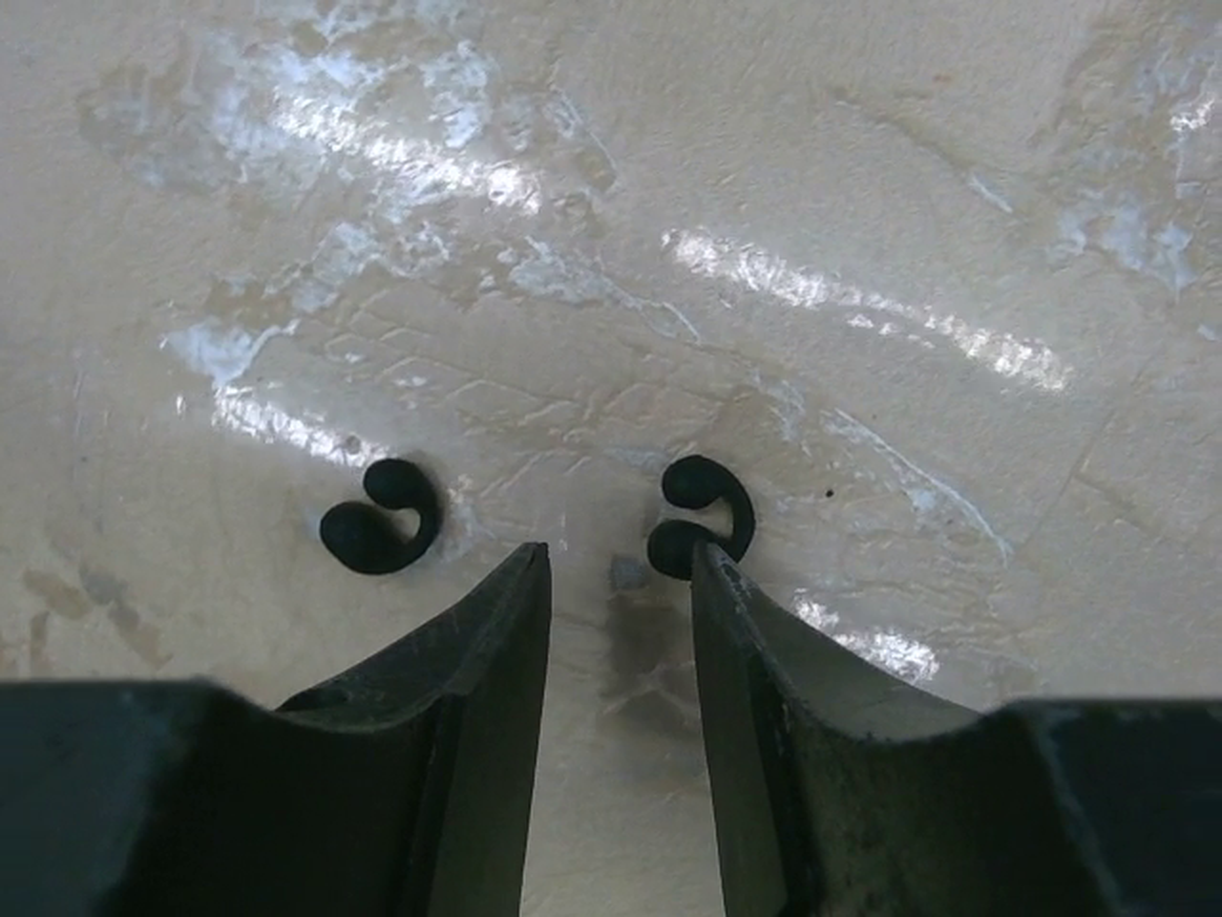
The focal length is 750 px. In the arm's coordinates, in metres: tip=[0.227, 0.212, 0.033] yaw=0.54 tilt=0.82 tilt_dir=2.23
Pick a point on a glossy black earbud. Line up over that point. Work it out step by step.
Glossy black earbud: at (363, 539)
Spot straight below the gripper: (632, 542)
Error right in the image ~ -0.059 m
Error up in the image ~ 0.001 m
Image right, in the arm's axes = (cos(yaw), sin(yaw)) = (cos(0.54), sin(0.54)) = (0.858, 0.514)
Image up, in the arm's axes = (-sin(yaw), cos(yaw)) = (-0.514, 0.858)
Move = error right * image right + error up * image up = -0.059 * (0.858, 0.514) + 0.001 * (-0.514, 0.858) = (-0.051, -0.029) m
Target = tip + move = (0.227, 0.212) + (-0.051, -0.029) = (0.176, 0.183) m
Length of the move = sqrt((-0.051)**2 + (-0.029)**2) = 0.059 m
Lined up before the move (within 0.02 m)? 0.059 >= 0.02, so no
